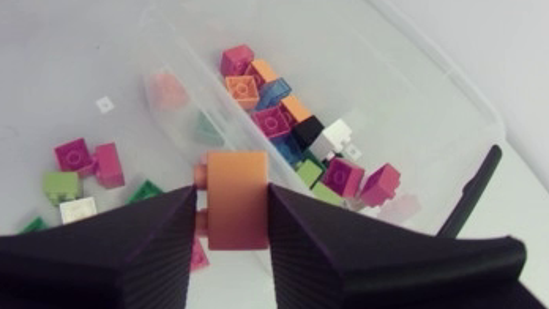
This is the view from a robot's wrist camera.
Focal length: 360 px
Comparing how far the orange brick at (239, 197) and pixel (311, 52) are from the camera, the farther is pixel (311, 52).
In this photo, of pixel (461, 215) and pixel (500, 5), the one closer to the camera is pixel (461, 215).
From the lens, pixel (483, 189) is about 20.0 cm away.
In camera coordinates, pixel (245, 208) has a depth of 10.6 cm.
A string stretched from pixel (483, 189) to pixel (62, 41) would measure 45.3 cm.
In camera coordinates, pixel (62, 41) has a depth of 36.6 cm.
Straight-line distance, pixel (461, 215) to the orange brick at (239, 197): 14.1 cm.
